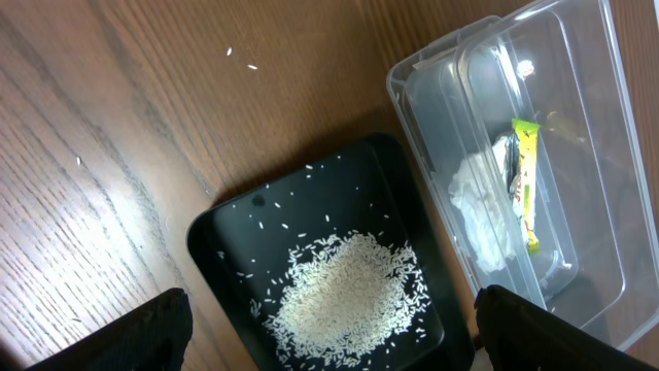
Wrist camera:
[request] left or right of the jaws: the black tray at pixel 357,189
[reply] right
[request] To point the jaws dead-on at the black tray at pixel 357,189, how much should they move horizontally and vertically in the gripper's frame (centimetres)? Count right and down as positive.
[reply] 2.5, 7.1
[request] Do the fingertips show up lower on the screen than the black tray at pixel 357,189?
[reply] yes
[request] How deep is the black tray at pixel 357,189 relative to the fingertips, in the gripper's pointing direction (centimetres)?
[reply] 21.6
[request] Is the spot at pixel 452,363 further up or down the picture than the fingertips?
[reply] down
